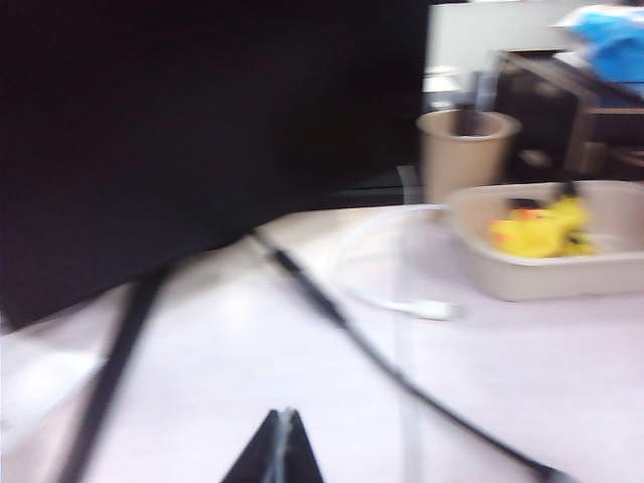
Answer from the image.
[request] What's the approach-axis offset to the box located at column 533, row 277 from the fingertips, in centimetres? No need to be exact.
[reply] Around 19 centimetres.
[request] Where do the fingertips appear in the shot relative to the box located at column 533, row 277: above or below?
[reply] Below.
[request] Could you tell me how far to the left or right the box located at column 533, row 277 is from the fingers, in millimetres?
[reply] Right: 143 millimetres.
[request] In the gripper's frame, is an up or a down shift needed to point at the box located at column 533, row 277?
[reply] Down.
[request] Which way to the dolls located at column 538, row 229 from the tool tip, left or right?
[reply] Right.
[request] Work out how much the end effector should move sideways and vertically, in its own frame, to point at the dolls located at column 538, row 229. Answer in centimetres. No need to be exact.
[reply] Right: 16 centimetres, then down: 8 centimetres.
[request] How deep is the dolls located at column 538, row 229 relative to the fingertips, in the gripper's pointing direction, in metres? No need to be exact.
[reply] Around 0.24 metres.
